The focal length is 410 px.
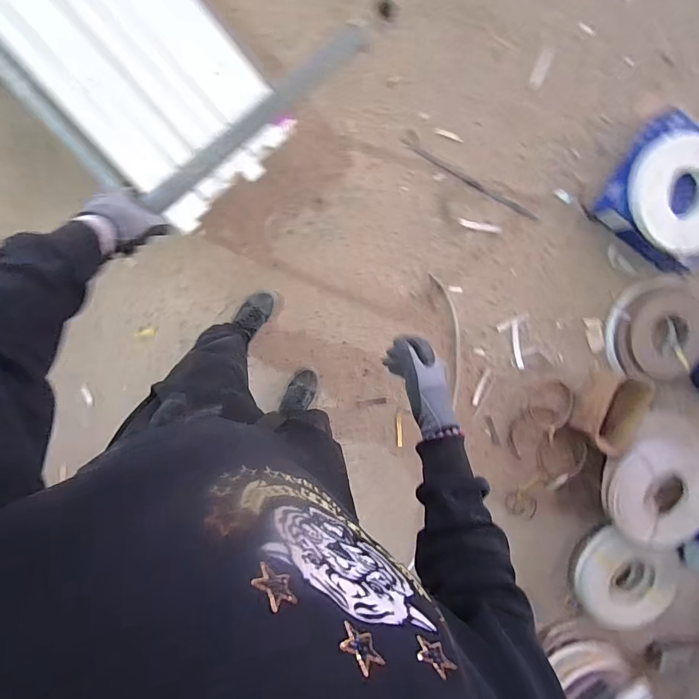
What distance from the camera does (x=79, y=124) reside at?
3.506ft

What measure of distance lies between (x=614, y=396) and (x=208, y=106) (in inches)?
65.90

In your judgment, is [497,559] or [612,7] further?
[612,7]

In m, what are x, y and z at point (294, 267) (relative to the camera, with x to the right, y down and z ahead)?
(-0.193, -0.289, 1.444)

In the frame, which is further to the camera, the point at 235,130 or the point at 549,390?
the point at 549,390

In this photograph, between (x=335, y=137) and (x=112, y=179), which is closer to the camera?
(x=112, y=179)

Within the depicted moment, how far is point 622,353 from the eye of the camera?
1652mm

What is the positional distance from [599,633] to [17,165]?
2.677 metres

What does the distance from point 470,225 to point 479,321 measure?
0.363 metres

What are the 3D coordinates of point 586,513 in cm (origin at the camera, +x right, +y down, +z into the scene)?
(96.0, 66.6, 165.5)

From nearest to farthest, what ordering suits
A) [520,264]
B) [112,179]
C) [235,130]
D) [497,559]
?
1. [497,559]
2. [235,130]
3. [112,179]
4. [520,264]

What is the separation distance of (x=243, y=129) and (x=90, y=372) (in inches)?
43.55

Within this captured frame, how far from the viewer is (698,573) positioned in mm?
1653

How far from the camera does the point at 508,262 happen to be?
1.588 metres

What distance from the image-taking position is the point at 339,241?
1463mm

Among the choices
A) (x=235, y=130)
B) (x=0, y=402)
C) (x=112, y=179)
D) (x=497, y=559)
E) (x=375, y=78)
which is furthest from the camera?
(x=375, y=78)

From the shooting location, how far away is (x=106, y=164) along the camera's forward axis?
1.098 meters

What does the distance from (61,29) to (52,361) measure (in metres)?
1.119

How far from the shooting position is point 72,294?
1.419 feet

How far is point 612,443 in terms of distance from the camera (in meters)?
1.573

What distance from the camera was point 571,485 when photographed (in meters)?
1.657

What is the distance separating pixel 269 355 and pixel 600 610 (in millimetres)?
1646

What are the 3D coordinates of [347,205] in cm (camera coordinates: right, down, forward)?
(-0.6, -51.4, 145.7)
